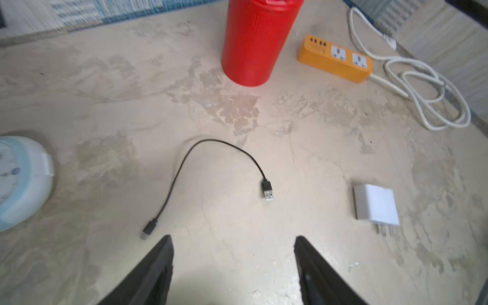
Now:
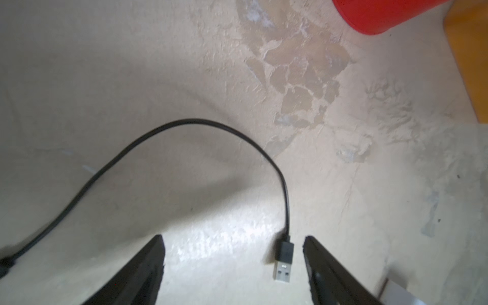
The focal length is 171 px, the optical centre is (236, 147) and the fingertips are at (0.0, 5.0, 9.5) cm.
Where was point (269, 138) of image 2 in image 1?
[235, 142]
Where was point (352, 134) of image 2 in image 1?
[276, 123]
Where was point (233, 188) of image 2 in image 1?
[229, 168]
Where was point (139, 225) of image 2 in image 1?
[195, 196]
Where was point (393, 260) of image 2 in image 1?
[350, 175]
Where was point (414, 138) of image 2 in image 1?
[316, 110]
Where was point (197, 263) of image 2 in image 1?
[226, 206]
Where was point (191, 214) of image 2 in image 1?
[215, 185]
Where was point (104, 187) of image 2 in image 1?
[178, 184]
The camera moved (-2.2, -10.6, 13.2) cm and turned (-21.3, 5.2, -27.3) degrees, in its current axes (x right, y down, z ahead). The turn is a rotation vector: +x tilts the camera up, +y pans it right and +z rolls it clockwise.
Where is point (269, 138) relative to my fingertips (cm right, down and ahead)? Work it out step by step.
Same point in image 1: (235, 142)
Lens distortion: small
Corrected for the turn = (235, 142) rotated by (21.3, -5.2, 27.3) degrees = (238, 73)
Disparity in y = 73 - 138 = -65 px
Pixels from centre = 73 - 147 = -74 px
Depth = (focal length * move down - pixels from centre * move ahead) / disparity = (171 * (-10.6) - (-74) * 13.2) / (-65) = (-1812.6 - (-976.8)) / (-65) = -835.8 / (-65) = 12.9 cm
Right of the camera = (x - centre x) * depth / focal length = (269 - 236) * 12.9 / 171 = 2.5 cm
Down from the camera = (y - centre y) * depth / focal length = (138 - 147) * 12.9 / 171 = -0.7 cm
Offset = (right, down, depth) - fingertips = (2.5, -0.7, 12.9) - (0.0, 5.0, 9.5) = (2.5, -5.7, 3.4) cm
Is that point where the fingertips would close? no
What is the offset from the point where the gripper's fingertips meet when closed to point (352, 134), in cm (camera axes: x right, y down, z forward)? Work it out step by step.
Same point in image 1: (276, 123)
Lens distortion: small
Corrected for the turn = (276, 123) rotated by (21.3, -5.2, 27.3) degrees = (287, 76)
Disparity in x = 287 - 352 = -65 px
Pixels from centre = 287 - 236 = 51 px
Depth = (focal length * move right - pixels from centre * move ahead) / disparity = (171 * (-2.2) - 51 * 13.2) / (-65) = (-376.2 - 673.2) / (-65) = -1049.4 / (-65) = 16.1 cm
Right of the camera = (x - centre x) * depth / focal length = (352 - 236) * 16.1 / 171 = 10.9 cm
Down from the camera = (y - centre y) * depth / focal length = (134 - 147) * 16.1 / 171 = -1.2 cm
Offset = (right, down, depth) - fingertips = (10.9, -1.2, 16.1) - (0.0, 5.0, 9.5) = (10.9, -6.2, 6.6) cm
Is that point where the fingertips would close? no
